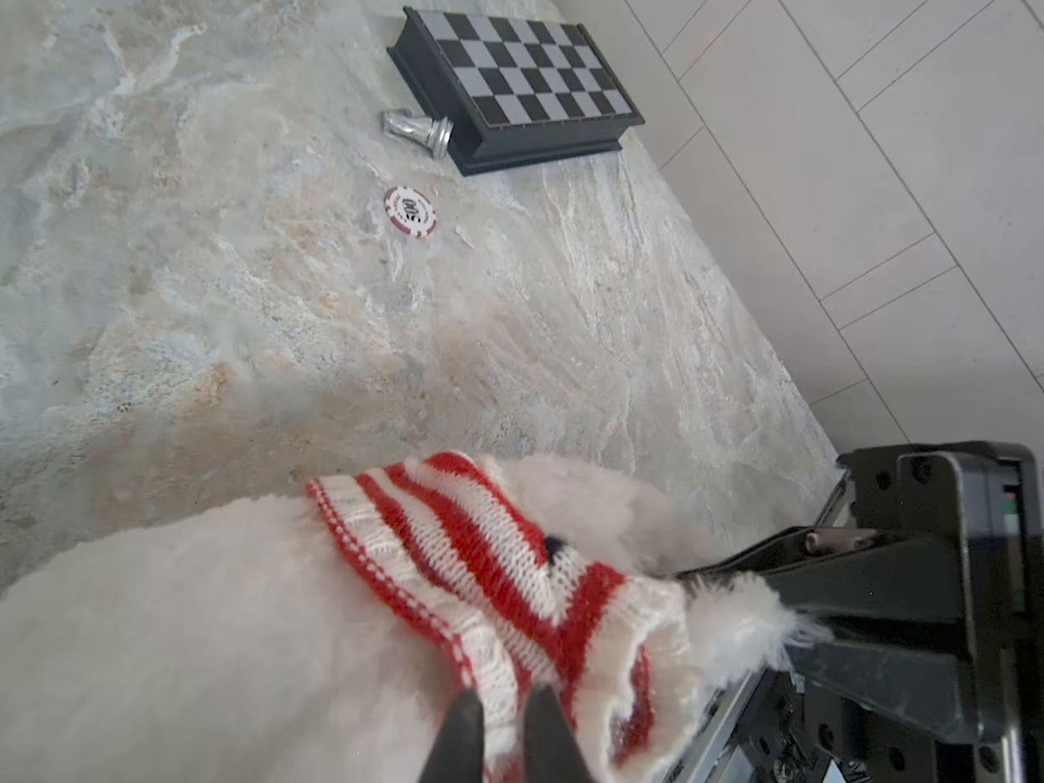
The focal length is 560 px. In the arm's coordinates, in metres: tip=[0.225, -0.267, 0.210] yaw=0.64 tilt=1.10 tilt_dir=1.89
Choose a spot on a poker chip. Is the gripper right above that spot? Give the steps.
Poker chip: at (409, 208)
Going straight down, the gripper lands at: (409, 728)
Offset right in the picture ~ 0.041 m
Offset up in the picture ~ 0.318 m
Picture right, in the arm's axes = (cos(yaw), sin(yaw)) = (cos(0.64), sin(0.64)) = (0.802, 0.597)
Picture up, in the arm's axes = (-sin(yaw), cos(yaw)) = (-0.597, 0.802)
Move = offset right * picture right + offset up * picture up = 0.041 * (0.802, 0.597) + 0.318 * (-0.597, 0.802) = (-0.157, 0.280) m
Target = tip + move = (0.225, -0.267) + (-0.157, 0.280) = (0.068, 0.013) m
Distance to move = sqrt((-0.157)**2 + 0.280**2) = 0.321 m
Lined up (within 0.02 m)? 0.321 >= 0.02, so no
